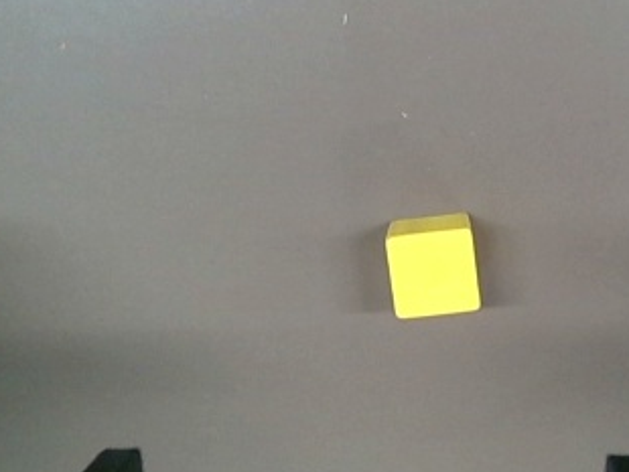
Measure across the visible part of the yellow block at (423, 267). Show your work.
True size ≈ 4.8 cm
Opposite edges: (391, 271), (475, 261)
Size in the image = √((475 - 391)² + (271 - 261)²) = 85 px
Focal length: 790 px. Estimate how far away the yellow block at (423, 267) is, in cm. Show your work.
Depth = focal length × true size / size in the image = 790 × 4.8 / 85 = 44.6 cm
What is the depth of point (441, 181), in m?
0.485
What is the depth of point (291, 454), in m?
0.520
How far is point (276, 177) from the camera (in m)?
0.486
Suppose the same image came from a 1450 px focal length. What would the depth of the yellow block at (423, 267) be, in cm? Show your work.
Depth = focal length × true size / size in the image = 1450 × 4.8 / 85 = 81.9 cm
